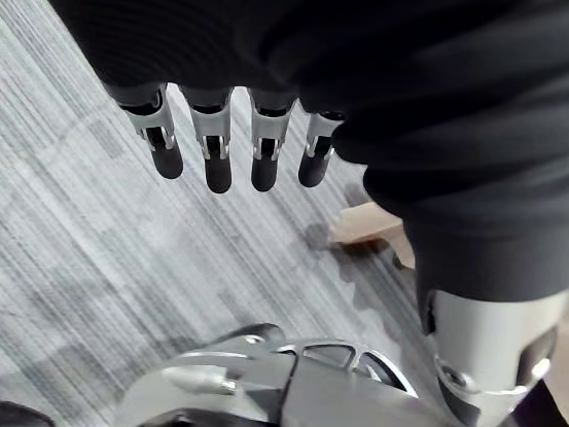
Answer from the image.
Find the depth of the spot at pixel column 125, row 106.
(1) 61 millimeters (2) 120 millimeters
2
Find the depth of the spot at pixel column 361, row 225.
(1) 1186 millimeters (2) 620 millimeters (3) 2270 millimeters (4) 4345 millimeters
2
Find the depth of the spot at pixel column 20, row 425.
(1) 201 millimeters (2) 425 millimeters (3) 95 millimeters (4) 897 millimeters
2
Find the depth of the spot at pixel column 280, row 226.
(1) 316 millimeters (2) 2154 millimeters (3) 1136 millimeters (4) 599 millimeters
4
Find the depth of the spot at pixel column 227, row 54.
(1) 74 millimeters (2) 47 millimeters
1
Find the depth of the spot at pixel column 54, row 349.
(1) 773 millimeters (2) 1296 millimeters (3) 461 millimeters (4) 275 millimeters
3
